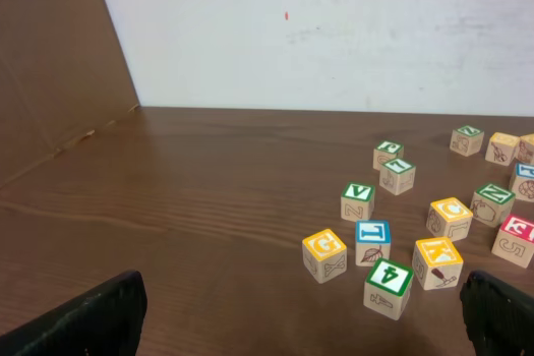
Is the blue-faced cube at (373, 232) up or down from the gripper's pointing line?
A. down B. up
A.

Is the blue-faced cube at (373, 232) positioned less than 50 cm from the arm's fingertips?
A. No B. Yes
B.

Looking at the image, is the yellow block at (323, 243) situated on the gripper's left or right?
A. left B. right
B.

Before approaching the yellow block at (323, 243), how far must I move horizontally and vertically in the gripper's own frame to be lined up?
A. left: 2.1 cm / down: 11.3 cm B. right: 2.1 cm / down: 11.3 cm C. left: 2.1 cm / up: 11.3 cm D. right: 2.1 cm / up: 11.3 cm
B.

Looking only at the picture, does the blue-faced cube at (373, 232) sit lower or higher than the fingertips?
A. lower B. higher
B.

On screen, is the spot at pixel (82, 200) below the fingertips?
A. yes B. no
B.

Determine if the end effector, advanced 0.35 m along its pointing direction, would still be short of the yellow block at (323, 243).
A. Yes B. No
B.

